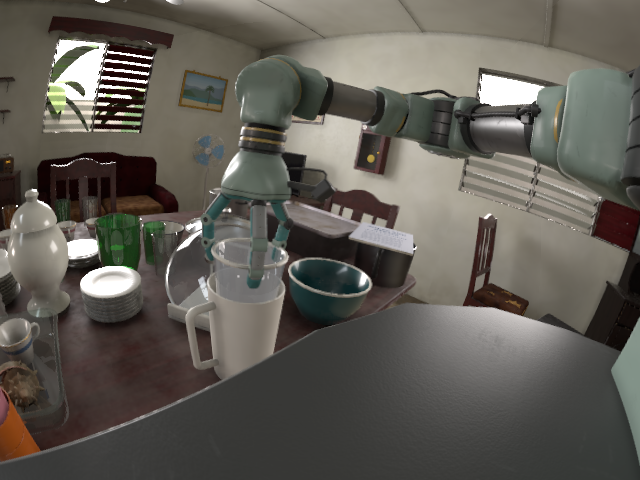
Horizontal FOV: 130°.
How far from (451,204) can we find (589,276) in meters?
1.42

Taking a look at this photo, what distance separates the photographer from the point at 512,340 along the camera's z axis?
0.08 meters

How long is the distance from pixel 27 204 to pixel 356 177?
2.73m

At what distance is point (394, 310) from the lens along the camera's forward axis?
0.304 feet

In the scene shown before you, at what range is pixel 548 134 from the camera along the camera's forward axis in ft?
0.55

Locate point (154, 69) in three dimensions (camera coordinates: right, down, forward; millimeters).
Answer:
(-1926, -1984, 2461)

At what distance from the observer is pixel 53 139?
6.055 ft

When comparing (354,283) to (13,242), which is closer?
(13,242)

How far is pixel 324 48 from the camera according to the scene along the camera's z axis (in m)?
2.81

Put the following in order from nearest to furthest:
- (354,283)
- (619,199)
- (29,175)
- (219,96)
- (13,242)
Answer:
(619,199)
(13,242)
(354,283)
(29,175)
(219,96)

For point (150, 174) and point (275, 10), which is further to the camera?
point (150, 174)

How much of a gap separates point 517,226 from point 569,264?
580 mm

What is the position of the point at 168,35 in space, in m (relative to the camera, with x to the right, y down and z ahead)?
(-1.738, -2.346, 2.300)

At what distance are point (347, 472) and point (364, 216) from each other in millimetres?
2849

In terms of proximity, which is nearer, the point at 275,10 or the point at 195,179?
the point at 275,10

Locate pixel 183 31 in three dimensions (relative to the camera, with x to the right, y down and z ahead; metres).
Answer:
(-1.669, -2.550, 2.495)

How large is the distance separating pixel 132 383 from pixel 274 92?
0.47m

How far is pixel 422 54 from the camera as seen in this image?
7.107 feet

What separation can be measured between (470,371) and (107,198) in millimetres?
3188

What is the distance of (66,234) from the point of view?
686mm

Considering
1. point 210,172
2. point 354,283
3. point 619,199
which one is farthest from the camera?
point 210,172

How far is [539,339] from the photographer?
0.267 feet

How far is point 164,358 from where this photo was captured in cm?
41.4
